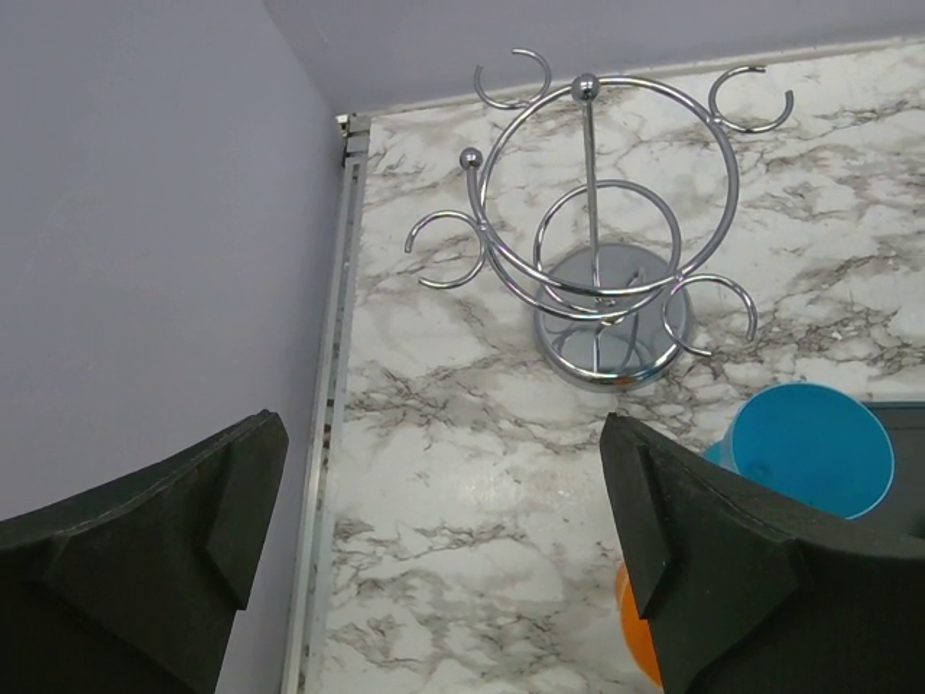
(1) Would lifting the blue cup located at (801, 440) straight up in the picture leave it on the left side of the image?
Solution: No
(2) For someone standing behind the camera and looking the same way, is the rack located at (622, 340) to their right or left?
Solution: Right
(3) Which way should the gripper drift, right or left, to bump into the blue cup located at (801, 440)?
Solution: Right
